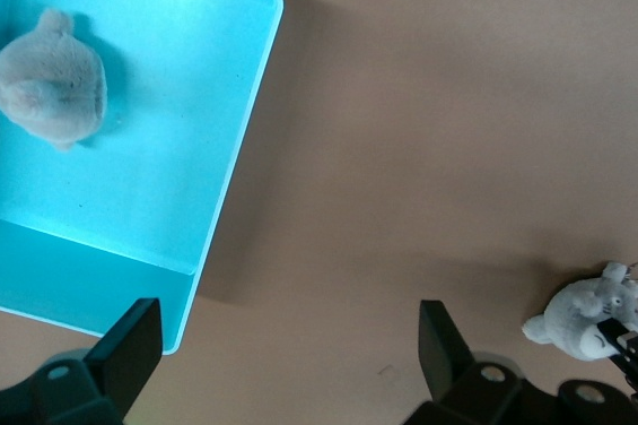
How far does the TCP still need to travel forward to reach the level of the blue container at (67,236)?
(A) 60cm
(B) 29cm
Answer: B
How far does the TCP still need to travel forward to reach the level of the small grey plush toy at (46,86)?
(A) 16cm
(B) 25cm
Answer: A
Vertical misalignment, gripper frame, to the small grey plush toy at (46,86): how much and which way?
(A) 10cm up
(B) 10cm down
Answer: A
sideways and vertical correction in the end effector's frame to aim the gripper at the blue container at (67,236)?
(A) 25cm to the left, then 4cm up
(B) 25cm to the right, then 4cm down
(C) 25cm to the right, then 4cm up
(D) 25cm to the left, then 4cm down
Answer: D
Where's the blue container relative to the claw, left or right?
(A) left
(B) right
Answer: A
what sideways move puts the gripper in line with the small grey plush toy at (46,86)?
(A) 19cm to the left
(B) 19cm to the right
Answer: A
